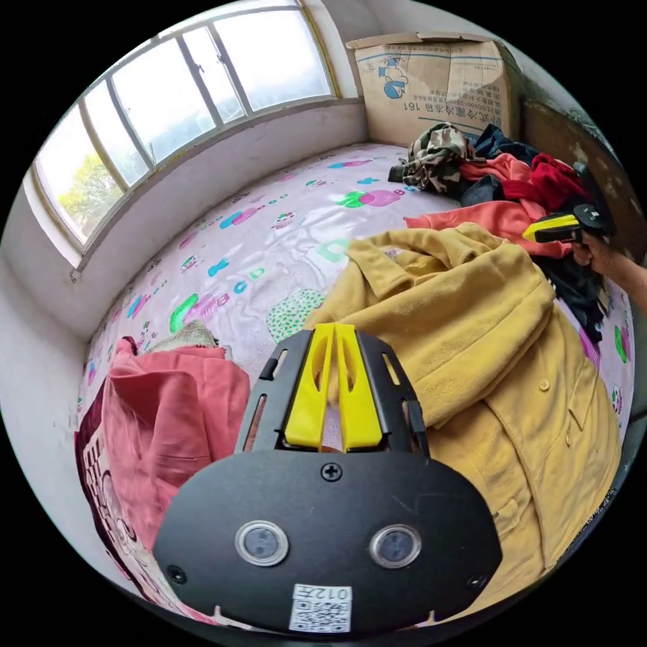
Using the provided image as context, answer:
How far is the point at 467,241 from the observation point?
11.43 inches

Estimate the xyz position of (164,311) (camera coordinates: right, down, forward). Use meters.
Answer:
(-0.583, -0.059, 0.533)

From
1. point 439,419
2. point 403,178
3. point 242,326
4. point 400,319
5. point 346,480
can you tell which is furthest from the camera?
point 403,178

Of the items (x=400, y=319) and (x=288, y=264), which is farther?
(x=288, y=264)

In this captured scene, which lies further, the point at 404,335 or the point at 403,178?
the point at 403,178

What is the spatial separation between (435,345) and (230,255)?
2.111ft

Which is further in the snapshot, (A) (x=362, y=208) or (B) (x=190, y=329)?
(A) (x=362, y=208)

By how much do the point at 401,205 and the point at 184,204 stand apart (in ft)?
4.222

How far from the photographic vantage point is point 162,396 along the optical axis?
0.143 m

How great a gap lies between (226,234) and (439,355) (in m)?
0.850

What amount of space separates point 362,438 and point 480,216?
22.99 inches

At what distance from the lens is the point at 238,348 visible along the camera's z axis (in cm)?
36.7

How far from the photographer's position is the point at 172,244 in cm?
89.9

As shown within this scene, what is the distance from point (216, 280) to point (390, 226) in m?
0.536

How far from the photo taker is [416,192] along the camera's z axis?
0.528m

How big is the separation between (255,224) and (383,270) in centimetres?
58.6

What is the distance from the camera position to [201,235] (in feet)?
2.555

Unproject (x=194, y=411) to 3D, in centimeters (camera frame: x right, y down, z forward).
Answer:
(-13.8, 8.7, 15.7)

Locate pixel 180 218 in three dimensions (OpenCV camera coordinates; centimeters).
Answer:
(-97.1, -72.7, 91.0)

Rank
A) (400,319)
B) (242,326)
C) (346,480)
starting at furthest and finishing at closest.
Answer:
(242,326), (400,319), (346,480)

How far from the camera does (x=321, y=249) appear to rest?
46.2cm

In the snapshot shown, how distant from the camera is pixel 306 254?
1.518 feet

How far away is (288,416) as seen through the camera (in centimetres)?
6.9
